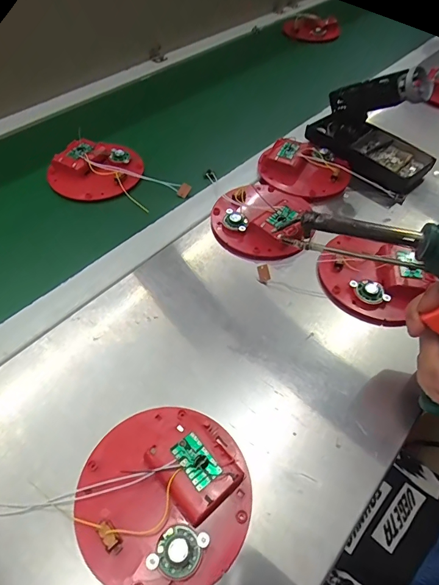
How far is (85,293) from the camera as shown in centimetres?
39.5

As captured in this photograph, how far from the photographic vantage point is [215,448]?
28.2cm

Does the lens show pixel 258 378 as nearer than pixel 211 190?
Yes

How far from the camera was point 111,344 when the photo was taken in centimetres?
35.6

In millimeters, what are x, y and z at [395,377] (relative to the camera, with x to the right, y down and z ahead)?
(176, 85, 387)

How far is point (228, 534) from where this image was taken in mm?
265

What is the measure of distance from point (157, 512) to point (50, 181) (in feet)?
1.37

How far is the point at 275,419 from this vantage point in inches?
12.50

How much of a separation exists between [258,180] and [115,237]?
0.728 ft

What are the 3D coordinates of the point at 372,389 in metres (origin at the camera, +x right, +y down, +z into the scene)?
(0.156, 0.099, 0.394)

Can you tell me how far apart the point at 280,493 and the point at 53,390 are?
20.0cm

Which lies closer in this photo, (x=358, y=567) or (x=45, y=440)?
(x=45, y=440)

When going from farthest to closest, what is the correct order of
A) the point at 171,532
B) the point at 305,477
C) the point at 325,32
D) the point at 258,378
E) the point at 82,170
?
the point at 325,32
the point at 82,170
the point at 258,378
the point at 305,477
the point at 171,532

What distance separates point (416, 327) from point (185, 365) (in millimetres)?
191

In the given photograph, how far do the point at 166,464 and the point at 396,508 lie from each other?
24.2 cm

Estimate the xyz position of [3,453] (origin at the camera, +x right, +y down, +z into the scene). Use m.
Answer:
(-0.166, 0.123, 0.297)

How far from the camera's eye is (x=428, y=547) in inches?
13.62

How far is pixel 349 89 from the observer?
0.53m

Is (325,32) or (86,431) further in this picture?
(325,32)

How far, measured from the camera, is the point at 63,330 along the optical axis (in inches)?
14.29

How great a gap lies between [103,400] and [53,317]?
0.10m

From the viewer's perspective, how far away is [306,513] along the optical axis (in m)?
0.28

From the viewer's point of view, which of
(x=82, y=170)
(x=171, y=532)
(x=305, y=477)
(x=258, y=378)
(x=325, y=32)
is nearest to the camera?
(x=171, y=532)
